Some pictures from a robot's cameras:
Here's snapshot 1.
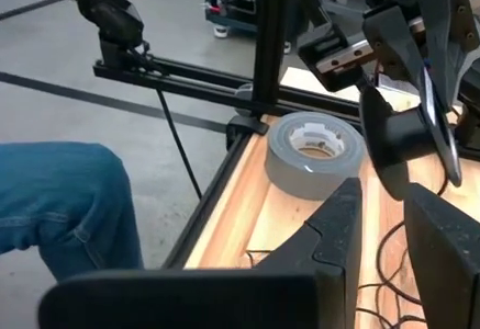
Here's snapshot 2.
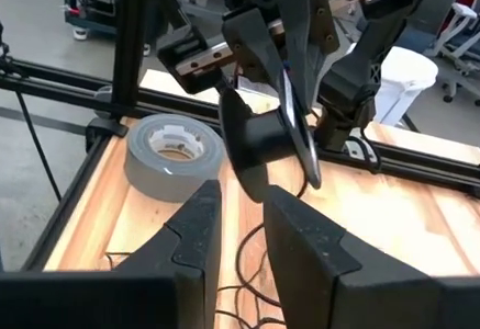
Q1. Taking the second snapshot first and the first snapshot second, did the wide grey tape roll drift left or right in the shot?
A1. right

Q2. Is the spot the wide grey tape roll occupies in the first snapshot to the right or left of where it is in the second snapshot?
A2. right

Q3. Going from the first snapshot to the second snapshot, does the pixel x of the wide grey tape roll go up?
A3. no

